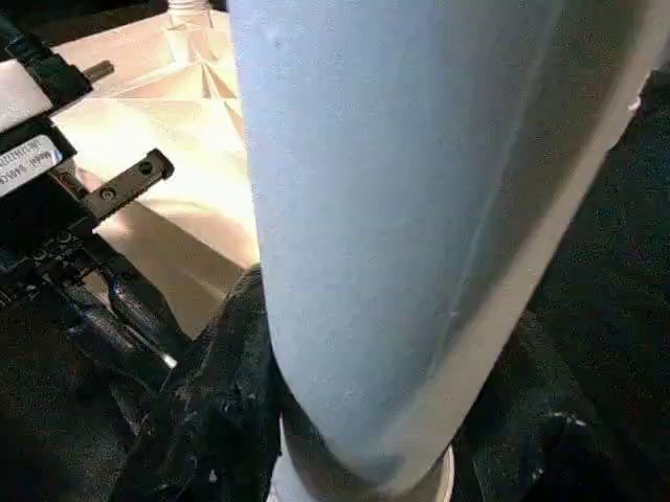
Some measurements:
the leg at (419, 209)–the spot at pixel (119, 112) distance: 38.2 cm.
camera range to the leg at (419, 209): 4.8 cm.
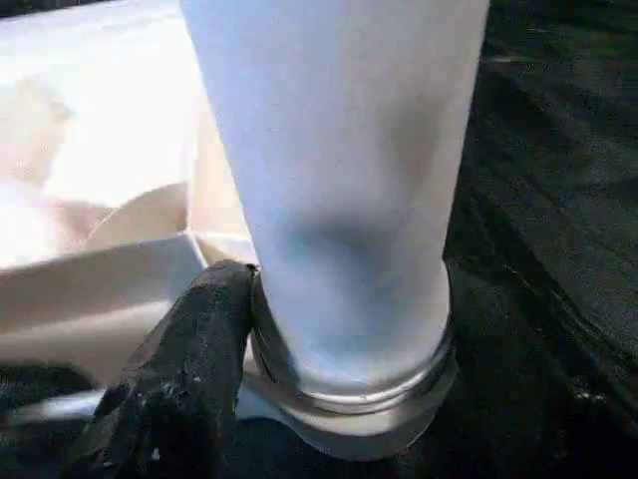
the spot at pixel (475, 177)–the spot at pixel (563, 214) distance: 3.9 cm.
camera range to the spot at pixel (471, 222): 15.9 cm.
